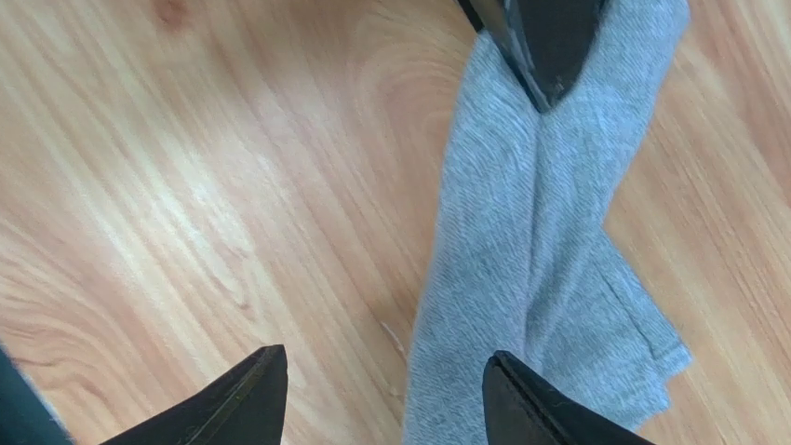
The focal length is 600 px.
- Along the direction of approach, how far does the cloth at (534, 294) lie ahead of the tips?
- The remaining forward travel before the fingers are even with the cloth at (534, 294) is 45 millimeters.
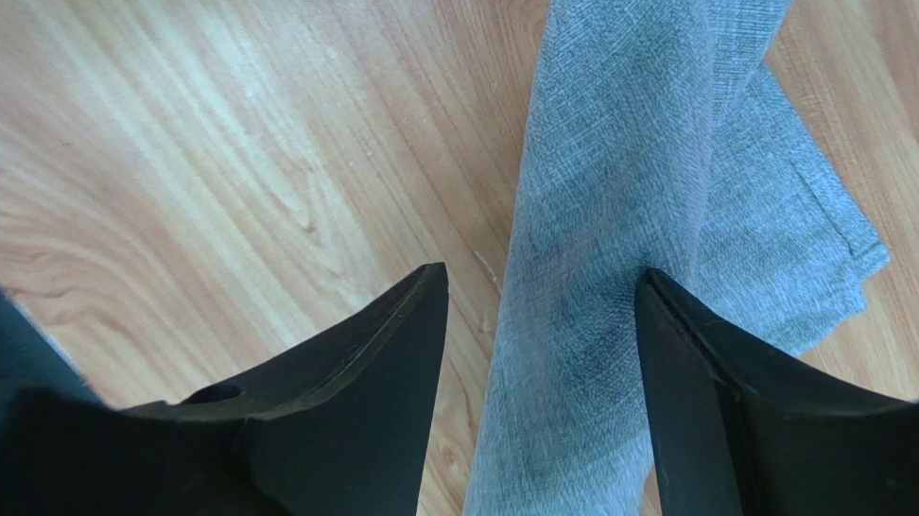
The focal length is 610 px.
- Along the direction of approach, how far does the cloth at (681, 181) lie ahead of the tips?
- The remaining forward travel before the fingers are even with the cloth at (681, 181) is 18 millimeters.
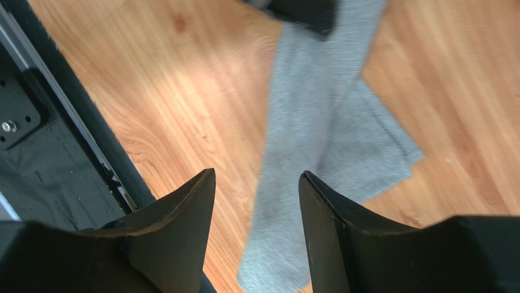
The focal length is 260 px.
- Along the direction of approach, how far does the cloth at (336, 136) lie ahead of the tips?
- The remaining forward travel before the fingers are even with the cloth at (336, 136) is 65 millimeters.
